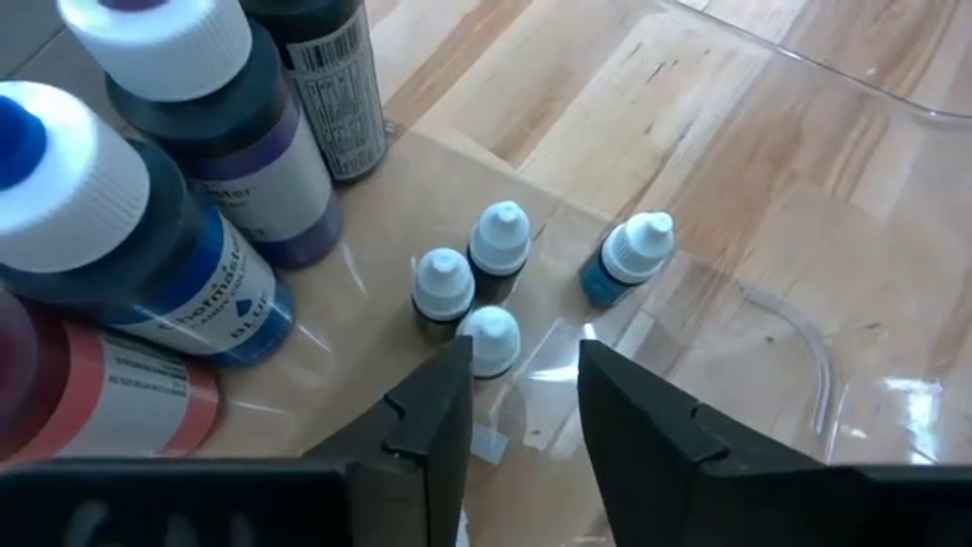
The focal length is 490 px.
**Question:** To avoid crossing, the arm entering from the image's left edge should take which object, the white cap at (x=170, y=46) or the small white-capped bottle at (x=491, y=325)?
A. the white cap
B. the small white-capped bottle
**Answer:** A

**Question:** Seen from the camera, which direction should I sweep my arm to get from the small white-capped bottle at (x=491, y=325) over to the white cap at (x=170, y=46): right or left?
A. right
B. left
**Answer:** B

**Question:** Trimming the image from the top edge downward, which of the white cap at (x=170, y=46) or the small white-capped bottle at (x=491, y=325) stays visible longer?
A. the small white-capped bottle
B. the white cap
**Answer:** A

